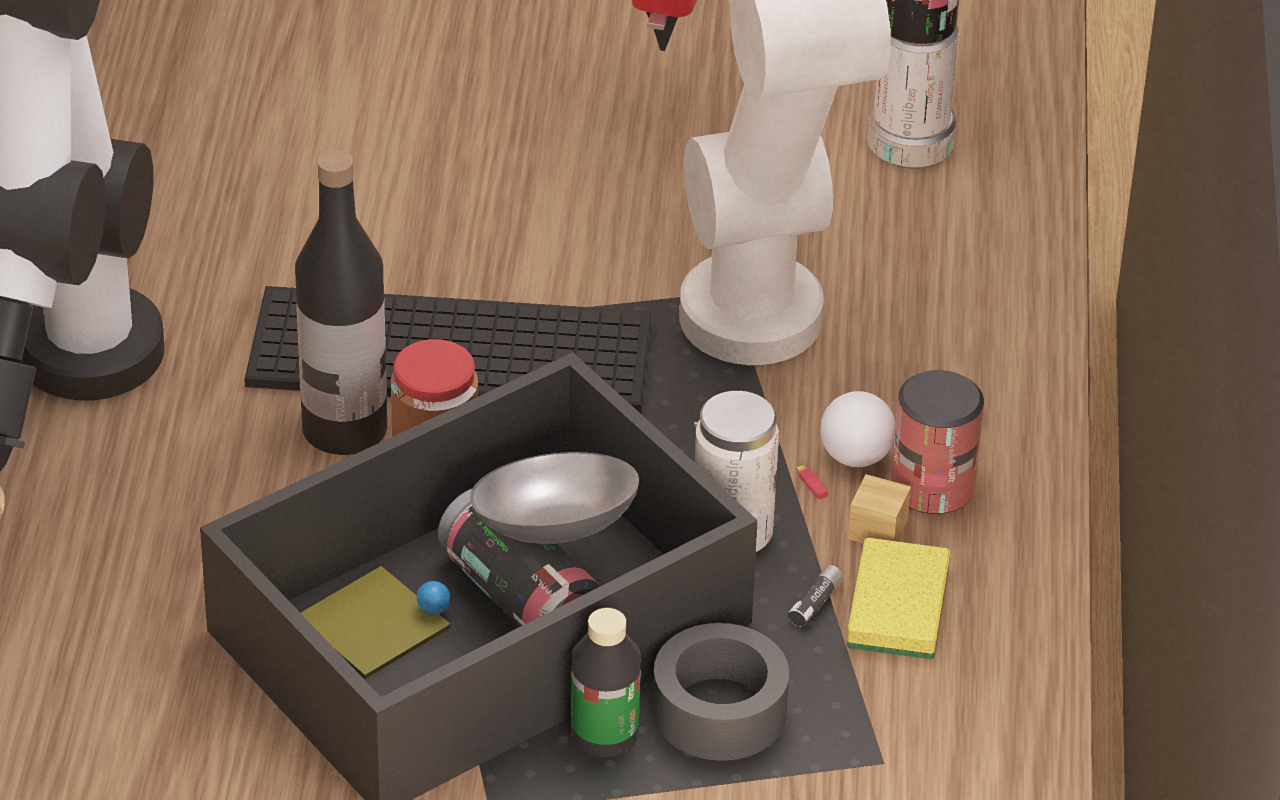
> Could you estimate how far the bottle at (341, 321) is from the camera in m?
about 3.44 m
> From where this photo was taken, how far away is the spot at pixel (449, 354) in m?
about 3.48 m
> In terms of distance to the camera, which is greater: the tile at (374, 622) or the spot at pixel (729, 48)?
the spot at pixel (729, 48)
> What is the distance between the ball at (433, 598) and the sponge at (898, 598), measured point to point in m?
about 0.39 m
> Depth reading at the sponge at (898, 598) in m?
about 3.39 m
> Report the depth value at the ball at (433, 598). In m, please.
about 3.36 m
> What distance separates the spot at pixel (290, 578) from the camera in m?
about 3.38 m
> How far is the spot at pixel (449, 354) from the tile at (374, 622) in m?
about 0.26 m
